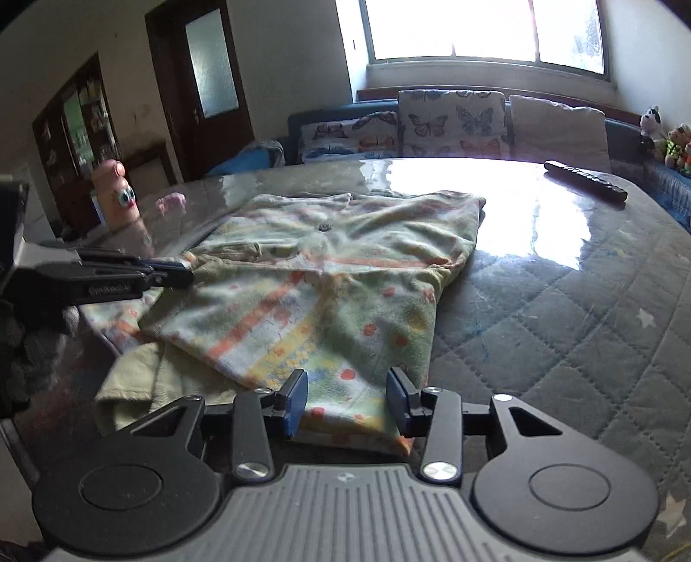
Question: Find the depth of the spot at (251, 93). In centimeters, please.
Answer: 186.6 cm

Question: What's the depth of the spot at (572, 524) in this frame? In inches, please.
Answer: 1.3 in

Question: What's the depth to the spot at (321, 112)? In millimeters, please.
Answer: 1749 mm

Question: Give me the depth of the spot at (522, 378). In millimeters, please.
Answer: 162 mm

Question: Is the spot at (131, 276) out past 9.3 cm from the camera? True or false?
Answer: true

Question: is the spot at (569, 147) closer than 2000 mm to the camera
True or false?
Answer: true

